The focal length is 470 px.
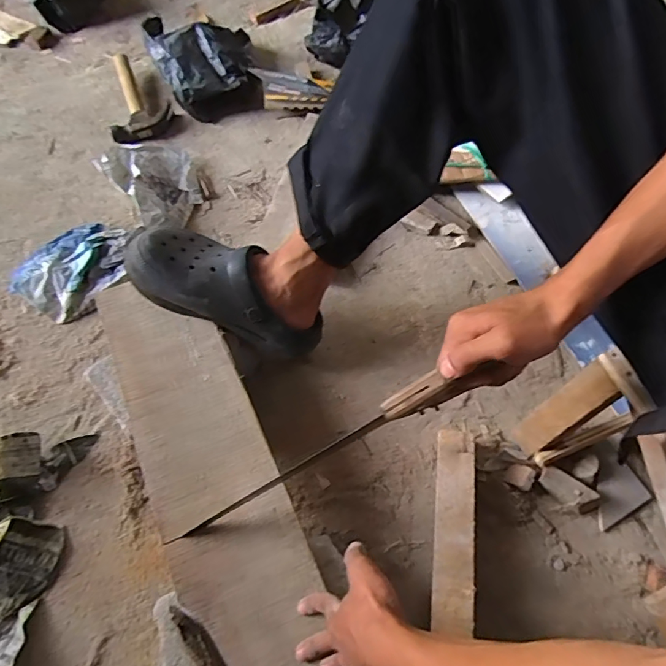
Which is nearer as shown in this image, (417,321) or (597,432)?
(597,432)

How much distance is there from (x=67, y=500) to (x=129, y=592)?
0.15 metres

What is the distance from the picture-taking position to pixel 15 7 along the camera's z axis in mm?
1128

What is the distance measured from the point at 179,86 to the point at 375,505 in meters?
0.82

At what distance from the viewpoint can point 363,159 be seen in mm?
484

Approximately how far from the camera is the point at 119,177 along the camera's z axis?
32.78 inches

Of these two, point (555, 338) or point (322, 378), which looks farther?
point (322, 378)

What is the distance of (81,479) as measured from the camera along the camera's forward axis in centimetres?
63.2

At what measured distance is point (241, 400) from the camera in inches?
23.27

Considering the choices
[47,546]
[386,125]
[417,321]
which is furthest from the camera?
[417,321]

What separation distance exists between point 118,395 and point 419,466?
41.0 centimetres

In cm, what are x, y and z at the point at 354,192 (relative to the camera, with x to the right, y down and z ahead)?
(2.4, -15.1, 50.9)

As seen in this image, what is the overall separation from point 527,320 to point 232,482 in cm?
37.6

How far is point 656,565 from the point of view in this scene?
0.58m

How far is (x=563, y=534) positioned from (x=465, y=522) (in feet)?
0.47

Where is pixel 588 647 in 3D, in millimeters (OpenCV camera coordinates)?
(126, 155, 232)

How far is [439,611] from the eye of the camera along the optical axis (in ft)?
1.74

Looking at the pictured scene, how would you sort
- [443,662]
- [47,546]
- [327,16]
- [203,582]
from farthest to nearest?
[327,16] > [47,546] > [203,582] > [443,662]

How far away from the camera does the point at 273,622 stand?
1.605ft

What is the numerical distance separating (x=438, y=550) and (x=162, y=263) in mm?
479

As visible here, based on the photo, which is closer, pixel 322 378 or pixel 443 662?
pixel 443 662

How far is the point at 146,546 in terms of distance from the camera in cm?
59.7

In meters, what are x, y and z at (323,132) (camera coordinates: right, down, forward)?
(-0.011, -0.226, 0.531)
